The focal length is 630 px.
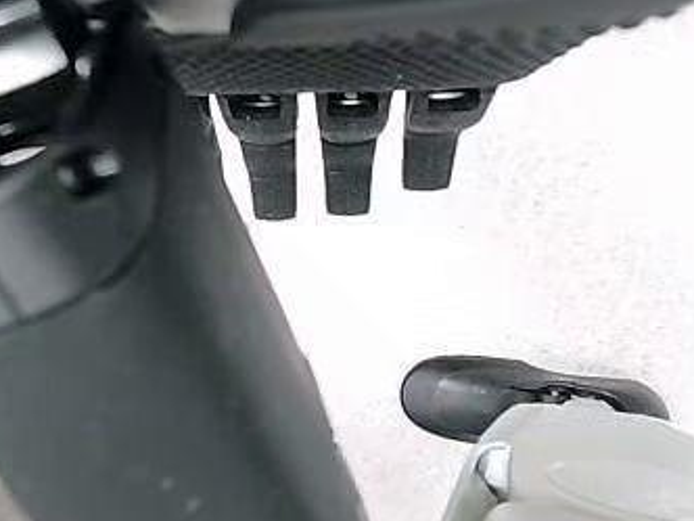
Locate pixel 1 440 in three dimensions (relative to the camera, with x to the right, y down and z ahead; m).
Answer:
(-0.036, 0.018, 0.060)

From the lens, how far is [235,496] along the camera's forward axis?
74 millimetres

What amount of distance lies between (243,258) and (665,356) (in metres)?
0.520

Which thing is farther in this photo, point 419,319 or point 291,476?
point 419,319

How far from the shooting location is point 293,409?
8.0cm

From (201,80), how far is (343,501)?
6.5cm

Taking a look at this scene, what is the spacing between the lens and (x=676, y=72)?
518 mm

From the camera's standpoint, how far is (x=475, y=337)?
53.0 cm

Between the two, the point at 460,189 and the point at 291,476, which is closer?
the point at 291,476

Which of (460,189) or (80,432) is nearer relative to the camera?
(80,432)

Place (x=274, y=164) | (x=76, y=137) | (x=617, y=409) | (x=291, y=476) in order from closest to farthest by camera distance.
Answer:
(x=76, y=137)
(x=291, y=476)
(x=274, y=164)
(x=617, y=409)

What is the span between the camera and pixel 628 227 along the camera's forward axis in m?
0.520

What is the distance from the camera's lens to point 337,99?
0.135 m

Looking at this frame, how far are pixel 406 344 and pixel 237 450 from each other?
470 millimetres

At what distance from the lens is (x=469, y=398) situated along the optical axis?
1.674ft

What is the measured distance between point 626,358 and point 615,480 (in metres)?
0.297

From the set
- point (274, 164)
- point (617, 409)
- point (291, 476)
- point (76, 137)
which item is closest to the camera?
point (76, 137)

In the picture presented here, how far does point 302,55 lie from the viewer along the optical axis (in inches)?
3.32

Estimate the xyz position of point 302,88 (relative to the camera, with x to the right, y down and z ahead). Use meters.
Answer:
(-0.007, -0.027, 0.097)

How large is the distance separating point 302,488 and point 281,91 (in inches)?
2.37

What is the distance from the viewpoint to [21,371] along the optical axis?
56 millimetres

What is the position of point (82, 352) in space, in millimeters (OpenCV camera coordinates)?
(-26, 9, 58)

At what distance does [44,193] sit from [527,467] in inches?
10.03
